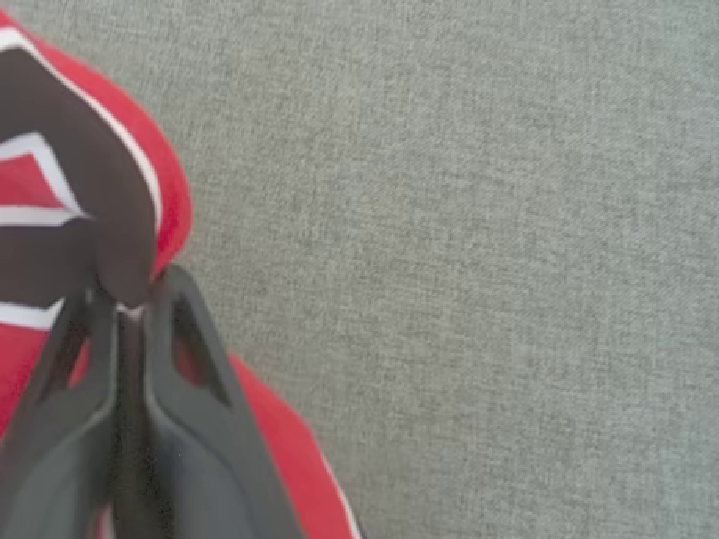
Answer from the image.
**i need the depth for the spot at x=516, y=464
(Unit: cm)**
19.1 centimeters

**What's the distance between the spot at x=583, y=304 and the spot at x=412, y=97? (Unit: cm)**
6.5 centimeters

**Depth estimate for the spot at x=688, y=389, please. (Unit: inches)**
8.1 inches

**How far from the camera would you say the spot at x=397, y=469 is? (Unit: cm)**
18.4 centimeters

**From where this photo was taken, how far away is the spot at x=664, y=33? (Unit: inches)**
9.1 inches

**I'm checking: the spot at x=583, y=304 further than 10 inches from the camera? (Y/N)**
N

